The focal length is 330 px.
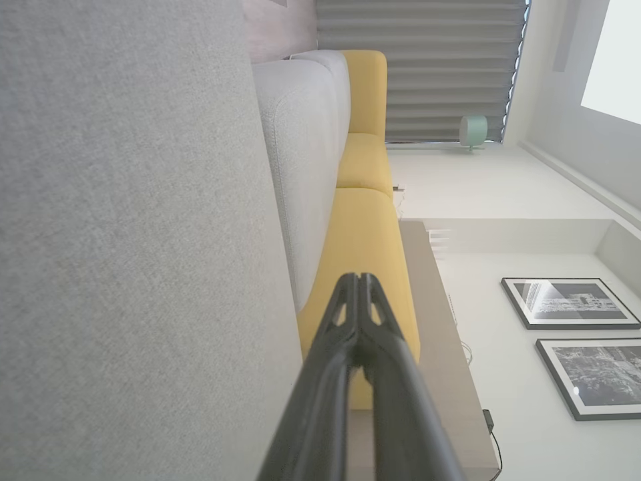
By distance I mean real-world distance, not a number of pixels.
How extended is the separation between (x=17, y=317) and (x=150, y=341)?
78 millimetres

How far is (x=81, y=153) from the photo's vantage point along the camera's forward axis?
0.152 m

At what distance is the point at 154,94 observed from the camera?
0.191 m

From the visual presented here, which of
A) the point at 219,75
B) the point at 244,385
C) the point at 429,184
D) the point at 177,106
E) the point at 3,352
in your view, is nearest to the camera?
the point at 3,352

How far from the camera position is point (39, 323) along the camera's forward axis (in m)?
0.143

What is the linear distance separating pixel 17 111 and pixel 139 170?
0.202ft

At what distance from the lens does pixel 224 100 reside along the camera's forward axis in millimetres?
269

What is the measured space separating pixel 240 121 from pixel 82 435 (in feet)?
0.805

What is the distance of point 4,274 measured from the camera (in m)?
0.128

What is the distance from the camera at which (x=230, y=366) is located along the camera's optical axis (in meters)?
0.300

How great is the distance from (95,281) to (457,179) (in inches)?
95.76

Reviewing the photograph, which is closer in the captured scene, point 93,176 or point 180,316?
point 93,176

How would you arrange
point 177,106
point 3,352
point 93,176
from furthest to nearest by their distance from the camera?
point 177,106
point 93,176
point 3,352

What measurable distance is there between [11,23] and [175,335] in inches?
6.97

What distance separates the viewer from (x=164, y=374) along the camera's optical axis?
21.9 cm

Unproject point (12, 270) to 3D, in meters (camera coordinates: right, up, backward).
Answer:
(-0.116, -0.011, -0.131)

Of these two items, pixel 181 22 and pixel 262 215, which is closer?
pixel 181 22

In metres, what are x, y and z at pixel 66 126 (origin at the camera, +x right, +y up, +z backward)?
(-0.107, 0.048, -0.144)

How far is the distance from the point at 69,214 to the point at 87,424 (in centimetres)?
10.5

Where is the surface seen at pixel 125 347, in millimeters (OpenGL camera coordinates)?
(-105, -58, -187)

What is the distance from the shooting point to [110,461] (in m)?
0.185

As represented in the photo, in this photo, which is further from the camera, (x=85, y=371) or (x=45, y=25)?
(x=85, y=371)

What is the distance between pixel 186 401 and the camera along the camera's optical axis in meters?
0.244
